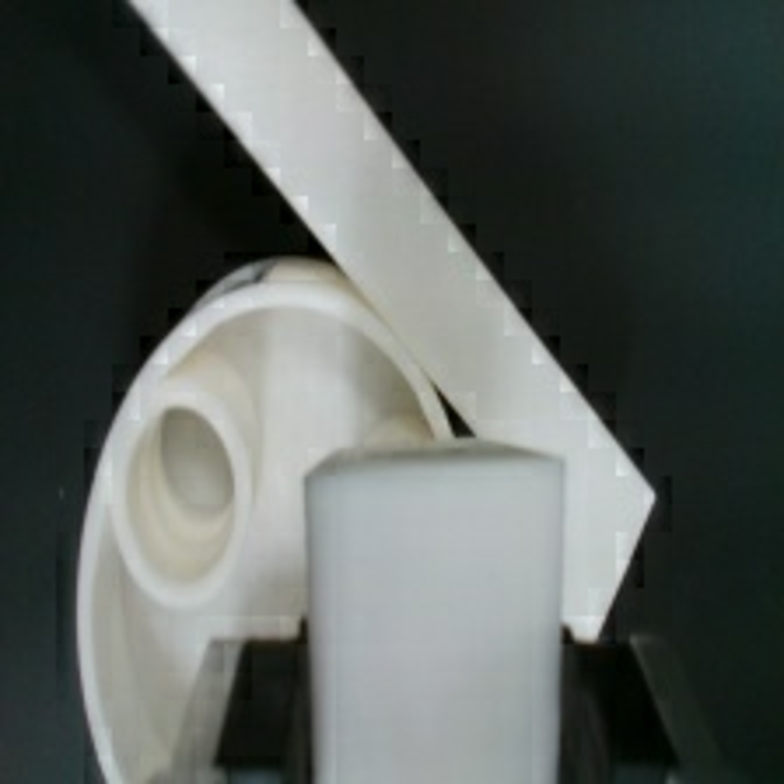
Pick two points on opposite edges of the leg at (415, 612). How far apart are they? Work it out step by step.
Real size ≈ 3.5 cm
Edges: (309, 612), (558, 612)
Apparent size = 558 − 309 = 249 px
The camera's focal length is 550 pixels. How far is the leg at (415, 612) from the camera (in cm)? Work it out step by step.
Distance from the camera = focal length × real size ÷ apparent size = 550 × 3.5 ÷ 249 = 7.7 cm
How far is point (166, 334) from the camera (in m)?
0.156
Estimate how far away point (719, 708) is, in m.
0.204
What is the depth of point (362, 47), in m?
0.154
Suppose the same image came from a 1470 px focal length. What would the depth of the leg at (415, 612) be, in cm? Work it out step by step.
Distance from the camera = focal length × real size ÷ apparent size = 1470 × 3.5 ÷ 249 = 20.7 cm
